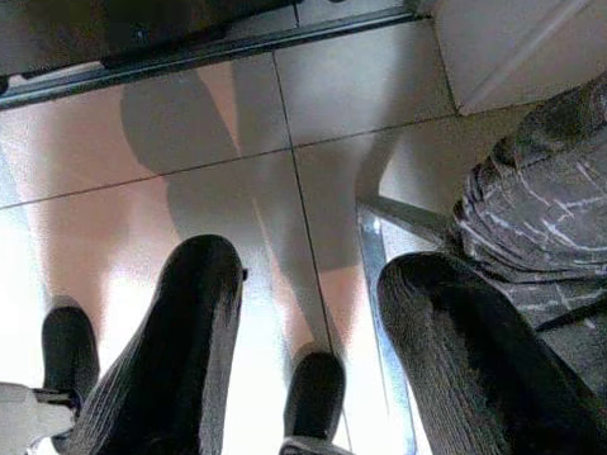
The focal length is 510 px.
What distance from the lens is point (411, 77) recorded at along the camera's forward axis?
64.0 centimetres

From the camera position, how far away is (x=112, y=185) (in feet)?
2.105

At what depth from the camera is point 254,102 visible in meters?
0.645

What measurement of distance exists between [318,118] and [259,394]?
35.3cm

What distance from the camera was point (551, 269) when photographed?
0.229 meters

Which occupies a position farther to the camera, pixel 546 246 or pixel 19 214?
pixel 19 214

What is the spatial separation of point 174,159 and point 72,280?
203 mm

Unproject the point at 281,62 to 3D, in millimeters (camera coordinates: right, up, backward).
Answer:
(-28, 206, -647)

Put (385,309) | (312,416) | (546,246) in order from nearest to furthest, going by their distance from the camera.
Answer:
(385,309)
(546,246)
(312,416)

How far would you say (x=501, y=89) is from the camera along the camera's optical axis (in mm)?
559

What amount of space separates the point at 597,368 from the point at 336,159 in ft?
1.463

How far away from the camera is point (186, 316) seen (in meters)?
0.071

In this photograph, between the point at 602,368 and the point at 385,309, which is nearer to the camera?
the point at 385,309

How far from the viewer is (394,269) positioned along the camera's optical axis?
97mm

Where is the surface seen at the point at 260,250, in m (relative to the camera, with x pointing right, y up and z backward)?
(-0.054, -0.029, -0.639)

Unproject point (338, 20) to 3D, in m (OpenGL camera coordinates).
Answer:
(0.044, 0.262, -0.660)

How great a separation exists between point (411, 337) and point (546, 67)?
497mm

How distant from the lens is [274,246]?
2.097 ft

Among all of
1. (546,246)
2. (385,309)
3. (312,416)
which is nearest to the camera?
(385,309)

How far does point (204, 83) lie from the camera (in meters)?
0.646

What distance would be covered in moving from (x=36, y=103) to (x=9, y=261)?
0.209m

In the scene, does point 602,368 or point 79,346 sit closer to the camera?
point 602,368

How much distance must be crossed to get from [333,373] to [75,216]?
381mm
